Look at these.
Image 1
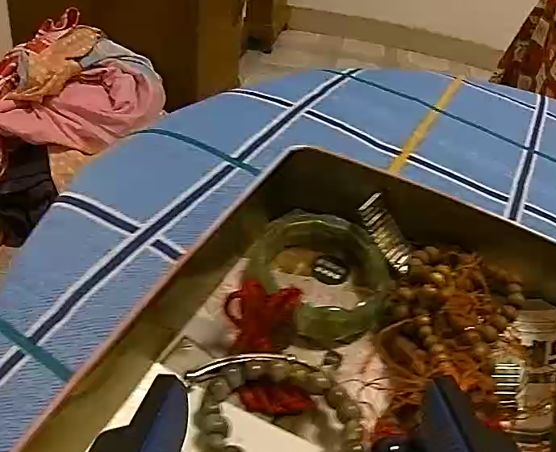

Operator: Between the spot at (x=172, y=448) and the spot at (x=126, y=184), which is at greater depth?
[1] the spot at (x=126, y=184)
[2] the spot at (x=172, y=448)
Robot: 1
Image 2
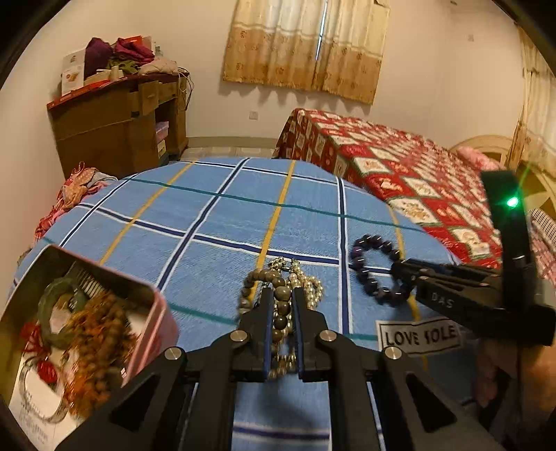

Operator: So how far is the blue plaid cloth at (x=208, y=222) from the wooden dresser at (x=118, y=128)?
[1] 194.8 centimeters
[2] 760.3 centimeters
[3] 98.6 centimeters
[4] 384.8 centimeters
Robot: 3
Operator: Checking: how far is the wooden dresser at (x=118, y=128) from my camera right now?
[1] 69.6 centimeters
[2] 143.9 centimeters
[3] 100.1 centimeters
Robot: 1
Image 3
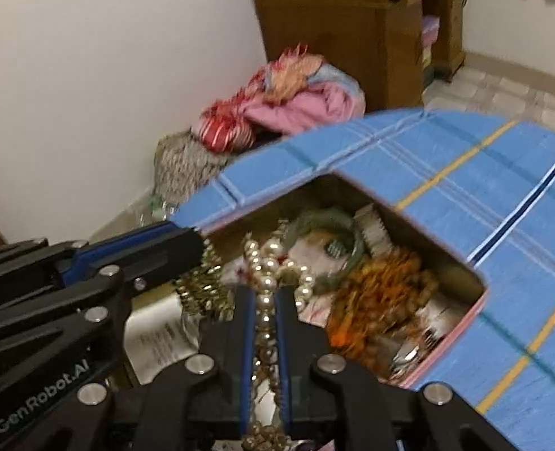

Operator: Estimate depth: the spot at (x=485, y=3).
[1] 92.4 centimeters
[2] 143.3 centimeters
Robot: 2
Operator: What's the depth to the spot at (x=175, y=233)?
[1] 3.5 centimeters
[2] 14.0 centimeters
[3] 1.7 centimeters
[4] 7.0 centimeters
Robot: 2
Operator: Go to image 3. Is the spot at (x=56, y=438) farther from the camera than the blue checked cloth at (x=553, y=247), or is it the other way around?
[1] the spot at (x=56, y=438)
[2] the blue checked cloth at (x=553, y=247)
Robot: 2
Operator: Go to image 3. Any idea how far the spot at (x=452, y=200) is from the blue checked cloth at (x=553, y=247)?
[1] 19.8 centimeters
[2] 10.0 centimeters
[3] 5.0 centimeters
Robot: 2
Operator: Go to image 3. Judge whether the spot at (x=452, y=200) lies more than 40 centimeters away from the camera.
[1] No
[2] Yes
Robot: 1
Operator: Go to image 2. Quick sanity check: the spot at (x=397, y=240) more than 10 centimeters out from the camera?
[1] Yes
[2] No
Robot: 1
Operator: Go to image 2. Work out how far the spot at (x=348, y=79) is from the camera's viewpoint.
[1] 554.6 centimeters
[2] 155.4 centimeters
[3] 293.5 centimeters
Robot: 2
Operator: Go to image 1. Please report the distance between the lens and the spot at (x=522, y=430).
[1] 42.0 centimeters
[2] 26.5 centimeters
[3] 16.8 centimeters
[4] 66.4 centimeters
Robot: 3
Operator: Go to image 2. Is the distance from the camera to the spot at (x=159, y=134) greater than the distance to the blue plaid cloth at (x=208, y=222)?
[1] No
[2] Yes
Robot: 2
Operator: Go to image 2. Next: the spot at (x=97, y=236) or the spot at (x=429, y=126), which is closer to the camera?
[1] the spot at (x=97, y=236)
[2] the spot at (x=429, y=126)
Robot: 1
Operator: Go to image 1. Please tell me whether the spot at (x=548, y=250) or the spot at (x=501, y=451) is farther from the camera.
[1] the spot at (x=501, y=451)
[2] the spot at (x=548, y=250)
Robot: 2
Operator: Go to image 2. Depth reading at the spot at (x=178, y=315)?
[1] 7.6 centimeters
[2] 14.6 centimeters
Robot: 2
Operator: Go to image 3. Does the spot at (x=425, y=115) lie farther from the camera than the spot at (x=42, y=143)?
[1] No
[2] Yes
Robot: 1
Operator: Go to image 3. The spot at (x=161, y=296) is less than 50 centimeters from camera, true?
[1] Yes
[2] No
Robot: 1
